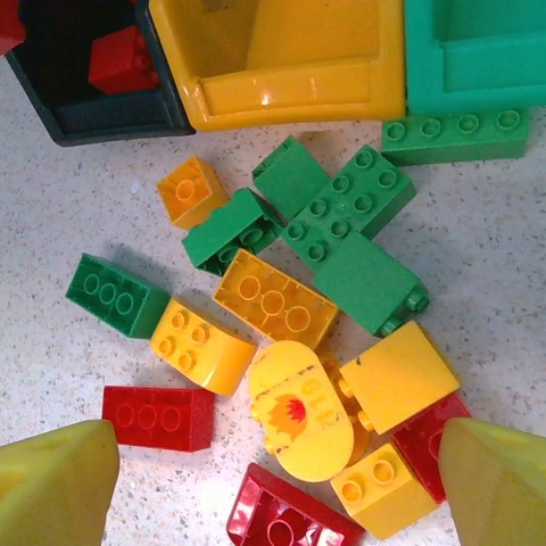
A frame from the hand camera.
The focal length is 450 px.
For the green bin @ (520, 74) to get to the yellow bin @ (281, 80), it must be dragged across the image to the left.
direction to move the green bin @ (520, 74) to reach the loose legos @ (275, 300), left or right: left
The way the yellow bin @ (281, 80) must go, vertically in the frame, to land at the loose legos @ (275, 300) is down.
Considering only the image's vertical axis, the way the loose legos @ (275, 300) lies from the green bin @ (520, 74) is down.
